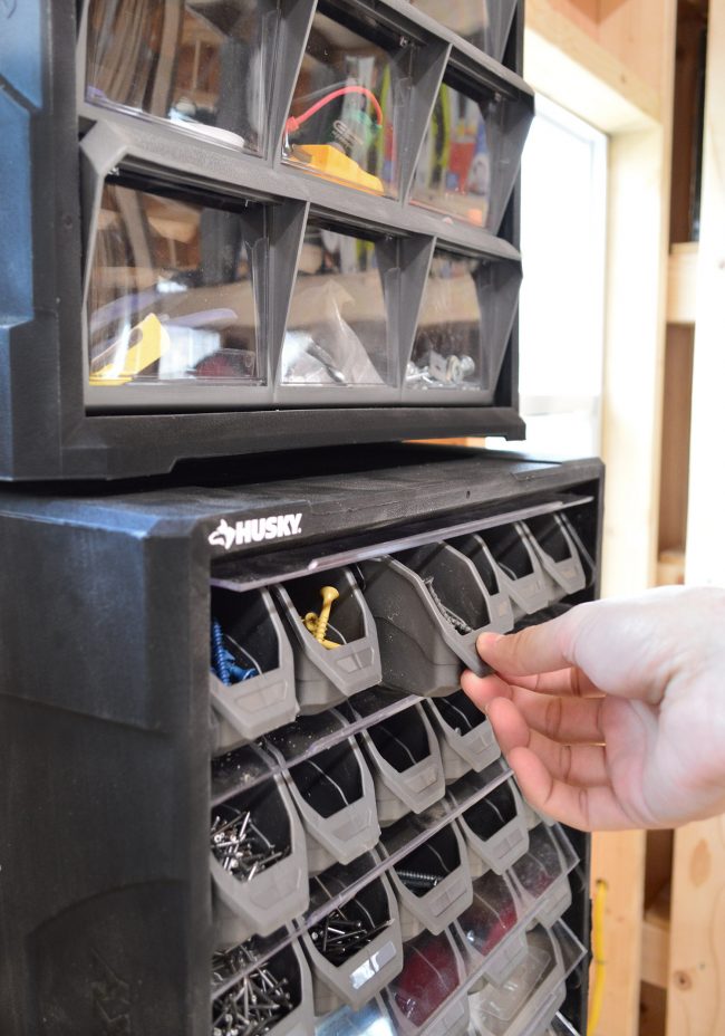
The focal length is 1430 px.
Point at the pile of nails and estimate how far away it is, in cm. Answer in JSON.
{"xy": [342, 936], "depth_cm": 60.5}
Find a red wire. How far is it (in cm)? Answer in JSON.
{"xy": [334, 96], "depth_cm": 62.3}
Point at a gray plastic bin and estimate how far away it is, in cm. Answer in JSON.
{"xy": [267, 883], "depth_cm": 51.0}
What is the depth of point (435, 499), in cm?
58.9
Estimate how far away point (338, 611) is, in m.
0.583
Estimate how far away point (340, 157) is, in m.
0.621
